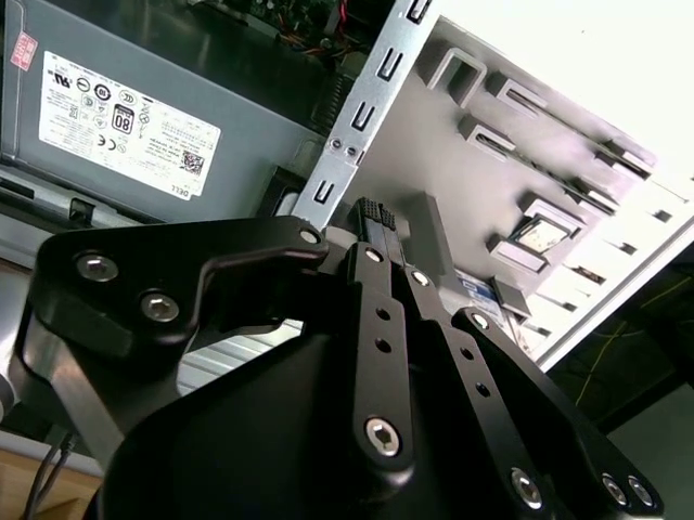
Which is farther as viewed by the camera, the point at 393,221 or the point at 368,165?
the point at 368,165

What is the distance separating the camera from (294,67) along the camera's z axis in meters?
0.267

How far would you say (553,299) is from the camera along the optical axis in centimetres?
44.0

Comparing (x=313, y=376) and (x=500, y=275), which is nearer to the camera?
(x=313, y=376)

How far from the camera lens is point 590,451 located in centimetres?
8.6

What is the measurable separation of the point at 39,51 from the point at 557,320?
47.4 cm

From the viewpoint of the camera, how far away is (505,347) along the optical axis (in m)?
0.112

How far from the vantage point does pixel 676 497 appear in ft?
5.024

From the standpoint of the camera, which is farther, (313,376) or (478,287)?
(478,287)

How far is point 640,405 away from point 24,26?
2112mm

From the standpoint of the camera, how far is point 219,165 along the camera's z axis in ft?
0.666

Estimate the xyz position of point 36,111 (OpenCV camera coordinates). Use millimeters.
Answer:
(-140, -67, 192)

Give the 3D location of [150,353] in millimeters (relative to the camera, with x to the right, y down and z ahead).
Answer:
(-31, 15, 68)

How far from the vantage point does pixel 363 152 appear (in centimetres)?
18.2

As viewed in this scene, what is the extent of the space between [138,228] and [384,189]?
11.86 inches

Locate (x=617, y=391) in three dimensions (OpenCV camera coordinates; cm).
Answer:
(106.6, 52.5, 166.3)

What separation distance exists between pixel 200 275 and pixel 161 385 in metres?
0.021

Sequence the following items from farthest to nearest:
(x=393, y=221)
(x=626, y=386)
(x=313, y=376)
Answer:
(x=626, y=386) > (x=393, y=221) > (x=313, y=376)

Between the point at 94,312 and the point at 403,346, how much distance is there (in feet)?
0.186

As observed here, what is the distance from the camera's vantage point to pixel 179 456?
0.056 meters

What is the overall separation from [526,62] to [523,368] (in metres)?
0.289

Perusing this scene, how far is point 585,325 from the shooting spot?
1.495 feet

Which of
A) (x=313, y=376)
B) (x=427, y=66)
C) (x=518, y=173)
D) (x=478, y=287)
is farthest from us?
(x=478, y=287)
